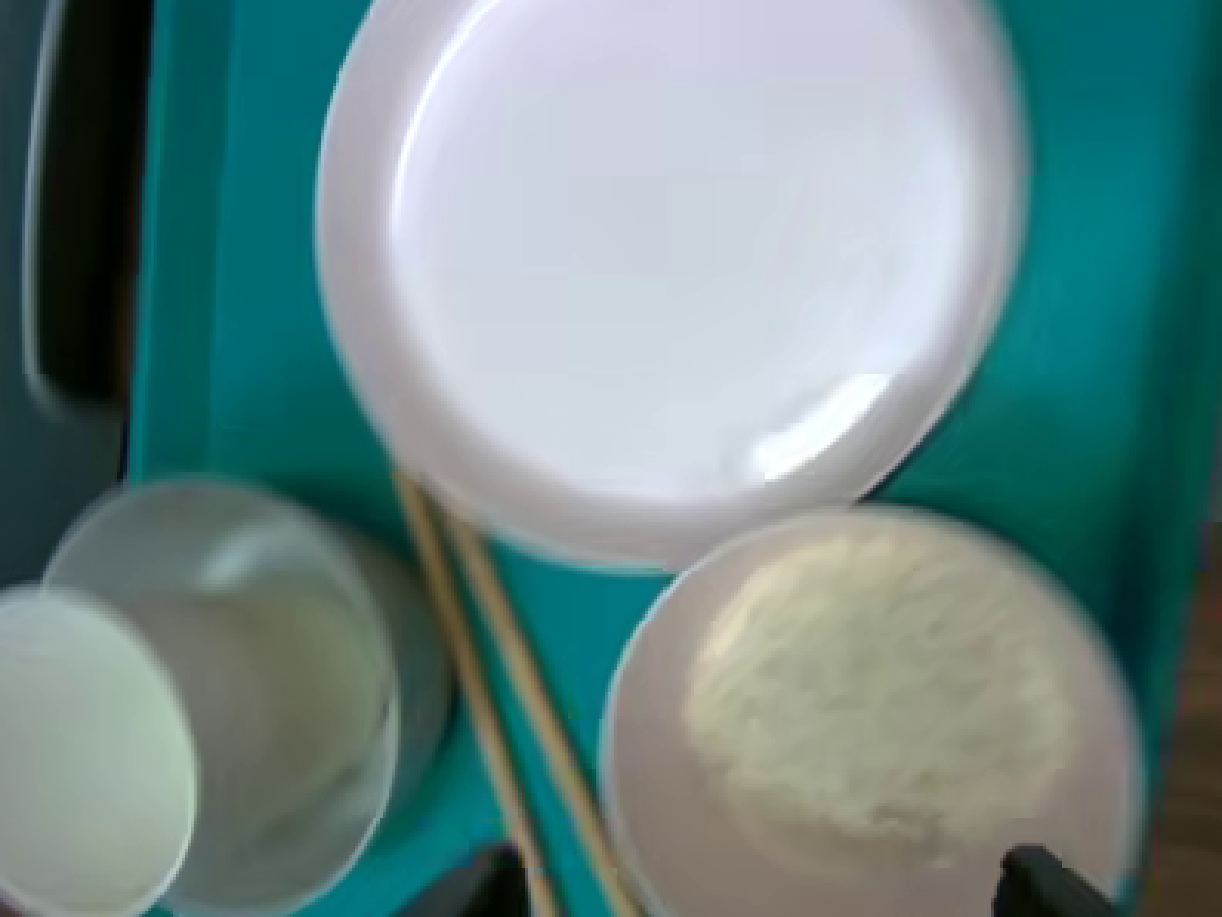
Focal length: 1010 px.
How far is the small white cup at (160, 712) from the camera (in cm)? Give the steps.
Real size ≈ 6.7 cm
Edges: (159, 598), (162, 895)
Apparent size = √((162 - 159)² + (895 - 598)²) = 297 px
Distance from the camera = focal length · real size / apparent size = 1010 · 6.7 / 297 = 22.8 cm
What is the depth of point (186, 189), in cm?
30.0
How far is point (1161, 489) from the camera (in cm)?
24.8
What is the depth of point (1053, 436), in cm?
25.4
